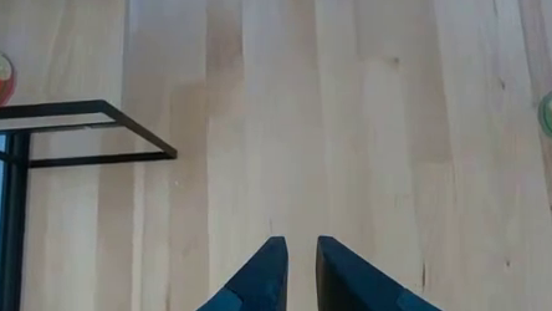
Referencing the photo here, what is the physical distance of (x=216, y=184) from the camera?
48.1 cm

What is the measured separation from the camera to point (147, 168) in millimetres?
494

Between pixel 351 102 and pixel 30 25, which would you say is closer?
pixel 30 25

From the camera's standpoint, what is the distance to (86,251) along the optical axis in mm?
477

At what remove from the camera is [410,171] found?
46.1 centimetres

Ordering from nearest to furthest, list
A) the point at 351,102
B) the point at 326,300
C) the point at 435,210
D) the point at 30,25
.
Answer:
the point at 326,300 < the point at 30,25 < the point at 435,210 < the point at 351,102

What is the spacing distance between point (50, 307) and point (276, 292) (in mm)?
506

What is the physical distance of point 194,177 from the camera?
1.593 ft

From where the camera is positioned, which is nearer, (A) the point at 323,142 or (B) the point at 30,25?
(B) the point at 30,25

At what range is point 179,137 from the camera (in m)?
0.499

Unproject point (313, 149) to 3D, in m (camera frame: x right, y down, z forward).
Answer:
(0.044, -0.006, 0.478)

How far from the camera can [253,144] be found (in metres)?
0.487

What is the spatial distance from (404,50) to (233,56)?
0.209 metres

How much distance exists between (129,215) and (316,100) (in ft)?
0.875

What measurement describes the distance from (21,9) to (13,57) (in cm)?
5.1

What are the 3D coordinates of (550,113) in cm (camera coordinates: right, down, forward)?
(29.2, -4.4, 44.1)

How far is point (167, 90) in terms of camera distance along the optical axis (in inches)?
20.30

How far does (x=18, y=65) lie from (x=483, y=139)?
0.489 metres

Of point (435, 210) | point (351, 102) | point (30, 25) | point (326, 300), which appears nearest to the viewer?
point (326, 300)

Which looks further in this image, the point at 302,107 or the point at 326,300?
the point at 302,107

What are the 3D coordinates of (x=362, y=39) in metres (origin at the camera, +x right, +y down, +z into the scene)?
(0.104, -0.141, 0.504)

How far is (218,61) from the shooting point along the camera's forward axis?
1.698 ft

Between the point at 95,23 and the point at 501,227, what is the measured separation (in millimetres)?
463
